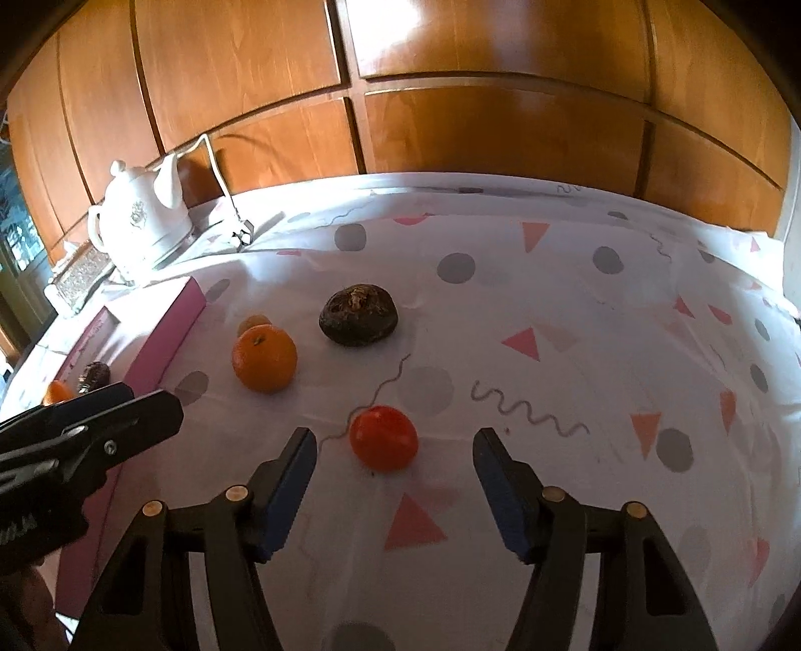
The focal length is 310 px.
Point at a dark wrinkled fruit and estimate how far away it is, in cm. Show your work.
Pixel: (358, 315)
Edge pixels: (323, 332), (393, 301)
Size in pixels = √((393 − 323)² + (332 − 301)²) = 77 px
True size ≈ 4.8 cm
Depth = focal length × true size ÷ size in pixels = 310 × 4.8 ÷ 77 = 19.3 cm
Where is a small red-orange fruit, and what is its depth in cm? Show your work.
Pixel: (383, 438)
Edge pixels: (370, 406), (396, 471)
Size in pixels = √((396 − 370)² + (471 − 406)²) = 70 px
True size ≈ 3.1 cm
Depth = focal length × true size ÷ size in pixels = 310 × 3.1 ÷ 70 = 13.7 cm
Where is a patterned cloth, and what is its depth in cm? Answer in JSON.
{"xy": [601, 351], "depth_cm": 16.7}
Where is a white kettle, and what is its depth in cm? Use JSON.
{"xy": [143, 221], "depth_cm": 29.5}
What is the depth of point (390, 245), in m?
0.255
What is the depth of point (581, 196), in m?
0.293
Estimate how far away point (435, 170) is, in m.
0.349
